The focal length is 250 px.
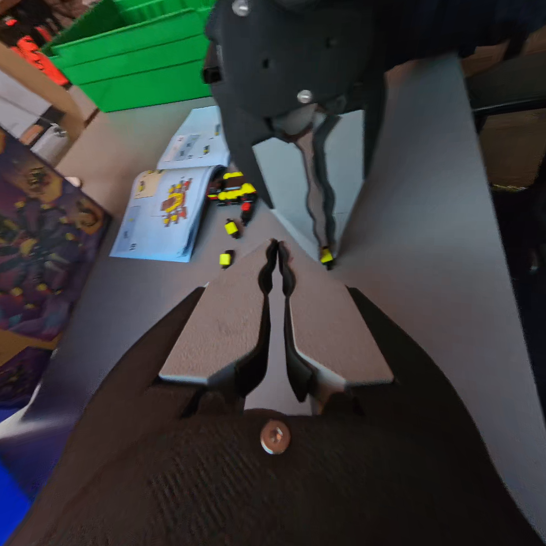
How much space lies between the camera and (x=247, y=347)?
73 millimetres

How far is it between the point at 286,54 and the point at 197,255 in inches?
6.96

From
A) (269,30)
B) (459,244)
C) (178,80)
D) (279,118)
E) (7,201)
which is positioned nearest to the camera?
(269,30)

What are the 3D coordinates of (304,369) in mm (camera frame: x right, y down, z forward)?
(9, 27, 71)

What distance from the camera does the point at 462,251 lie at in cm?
18.0

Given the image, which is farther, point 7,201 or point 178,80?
point 178,80

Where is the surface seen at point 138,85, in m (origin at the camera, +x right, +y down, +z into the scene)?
(-0.214, -0.300, 0.388)

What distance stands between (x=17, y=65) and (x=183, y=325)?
42.4cm

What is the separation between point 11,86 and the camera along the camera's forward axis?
276 millimetres

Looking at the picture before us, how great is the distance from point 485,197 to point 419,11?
0.184m

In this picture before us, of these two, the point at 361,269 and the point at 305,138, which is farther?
the point at 305,138

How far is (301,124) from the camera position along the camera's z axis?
0.509 feet

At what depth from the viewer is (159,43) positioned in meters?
0.322

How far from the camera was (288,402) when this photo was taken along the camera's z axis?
6.58 inches

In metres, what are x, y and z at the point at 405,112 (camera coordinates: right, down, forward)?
(0.144, -0.174, 0.258)

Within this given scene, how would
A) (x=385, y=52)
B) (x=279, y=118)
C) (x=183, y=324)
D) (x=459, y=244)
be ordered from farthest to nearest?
(x=385, y=52), (x=459, y=244), (x=279, y=118), (x=183, y=324)

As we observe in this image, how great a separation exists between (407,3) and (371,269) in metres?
0.242

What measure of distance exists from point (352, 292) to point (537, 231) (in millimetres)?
258

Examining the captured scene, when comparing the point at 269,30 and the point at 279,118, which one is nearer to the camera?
the point at 269,30

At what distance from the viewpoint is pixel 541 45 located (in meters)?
1.129

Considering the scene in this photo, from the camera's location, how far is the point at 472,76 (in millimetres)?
324

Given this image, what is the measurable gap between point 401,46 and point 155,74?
1.108 ft

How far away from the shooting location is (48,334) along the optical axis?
0.231 m
